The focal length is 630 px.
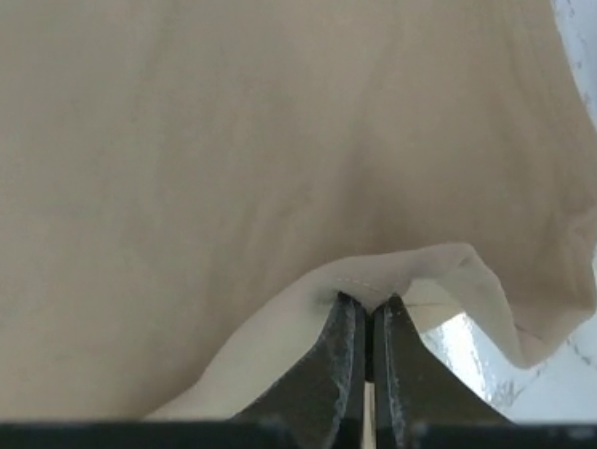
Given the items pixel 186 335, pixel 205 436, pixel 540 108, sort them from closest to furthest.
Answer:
1. pixel 205 436
2. pixel 540 108
3. pixel 186 335

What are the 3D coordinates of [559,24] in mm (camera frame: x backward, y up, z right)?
(-327, 110, 143)

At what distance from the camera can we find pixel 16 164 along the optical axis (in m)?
0.355

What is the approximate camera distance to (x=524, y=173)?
331 millimetres

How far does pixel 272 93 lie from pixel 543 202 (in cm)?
15.9

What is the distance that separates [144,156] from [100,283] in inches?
2.85

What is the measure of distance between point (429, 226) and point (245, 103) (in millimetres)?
120

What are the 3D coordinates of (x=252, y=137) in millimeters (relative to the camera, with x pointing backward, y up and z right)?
(-343, 47, -24)

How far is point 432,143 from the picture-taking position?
1.098 feet

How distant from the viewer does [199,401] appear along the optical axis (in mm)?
341

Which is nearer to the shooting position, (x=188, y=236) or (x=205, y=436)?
(x=205, y=436)

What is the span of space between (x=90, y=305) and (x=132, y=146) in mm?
88

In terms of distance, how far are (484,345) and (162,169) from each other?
20.0cm

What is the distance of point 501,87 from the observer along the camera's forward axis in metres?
0.330

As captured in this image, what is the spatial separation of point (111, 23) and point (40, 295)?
0.151 m

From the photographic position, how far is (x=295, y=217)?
0.343m

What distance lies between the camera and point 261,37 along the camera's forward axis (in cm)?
34.1

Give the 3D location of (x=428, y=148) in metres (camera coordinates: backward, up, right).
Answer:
(-0.335, 0.041, 0.071)

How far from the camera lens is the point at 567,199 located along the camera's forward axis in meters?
0.329

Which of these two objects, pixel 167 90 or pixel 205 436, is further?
pixel 167 90

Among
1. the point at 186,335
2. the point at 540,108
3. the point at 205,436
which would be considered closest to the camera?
the point at 205,436

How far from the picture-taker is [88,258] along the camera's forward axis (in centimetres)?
35.3
